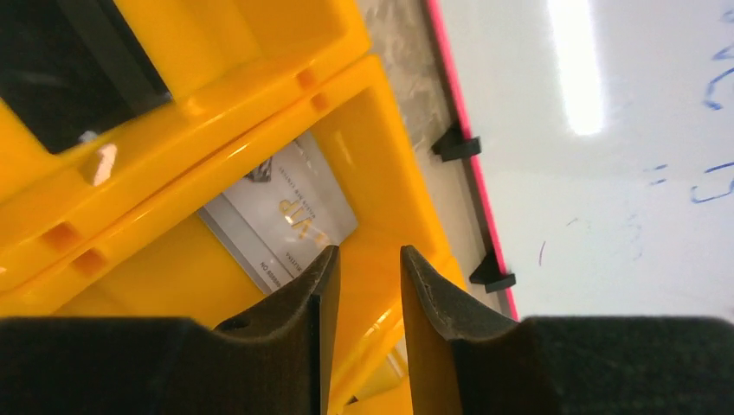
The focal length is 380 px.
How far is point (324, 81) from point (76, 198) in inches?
3.34

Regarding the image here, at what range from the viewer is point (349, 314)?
19.3cm

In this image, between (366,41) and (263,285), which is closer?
(366,41)

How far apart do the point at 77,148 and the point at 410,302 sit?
149 mm

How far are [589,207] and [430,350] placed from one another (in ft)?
0.985

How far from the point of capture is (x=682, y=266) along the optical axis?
342mm

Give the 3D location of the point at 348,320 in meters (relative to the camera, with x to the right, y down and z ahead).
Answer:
(-0.013, 0.054, 0.191)

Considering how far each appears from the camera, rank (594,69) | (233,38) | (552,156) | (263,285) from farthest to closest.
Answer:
(552,156), (594,69), (263,285), (233,38)

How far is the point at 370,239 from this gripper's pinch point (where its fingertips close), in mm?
86

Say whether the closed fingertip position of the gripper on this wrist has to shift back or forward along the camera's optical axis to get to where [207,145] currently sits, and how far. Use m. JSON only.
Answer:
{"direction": "back", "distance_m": 0.033}

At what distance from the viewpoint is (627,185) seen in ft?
0.995

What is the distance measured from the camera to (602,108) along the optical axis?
0.272 m

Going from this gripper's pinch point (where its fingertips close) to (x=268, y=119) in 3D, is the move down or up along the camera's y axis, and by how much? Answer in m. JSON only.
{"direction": "up", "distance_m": 0.048}

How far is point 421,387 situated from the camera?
89 mm

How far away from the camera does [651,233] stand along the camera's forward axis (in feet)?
1.072

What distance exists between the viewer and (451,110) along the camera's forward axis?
0.304 meters

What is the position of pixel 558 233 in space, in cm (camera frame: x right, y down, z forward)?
(16.6, 1.8, 33.6)

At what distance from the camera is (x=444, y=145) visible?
0.953 feet

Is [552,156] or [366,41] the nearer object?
[366,41]

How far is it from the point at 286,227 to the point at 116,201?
0.114 metres

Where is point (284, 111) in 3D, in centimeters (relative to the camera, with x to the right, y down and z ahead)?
(-3.1, -3.6, 13.1)

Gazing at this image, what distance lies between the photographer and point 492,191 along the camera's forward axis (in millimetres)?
319

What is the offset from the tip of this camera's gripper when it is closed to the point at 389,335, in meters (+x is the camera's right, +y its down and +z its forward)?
(0.009, 0.046, 0.040)

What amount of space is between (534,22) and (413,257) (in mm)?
208

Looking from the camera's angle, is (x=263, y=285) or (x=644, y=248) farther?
(x=644, y=248)

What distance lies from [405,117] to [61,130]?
201mm

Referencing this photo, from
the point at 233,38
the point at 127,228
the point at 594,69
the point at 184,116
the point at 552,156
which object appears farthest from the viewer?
the point at 552,156
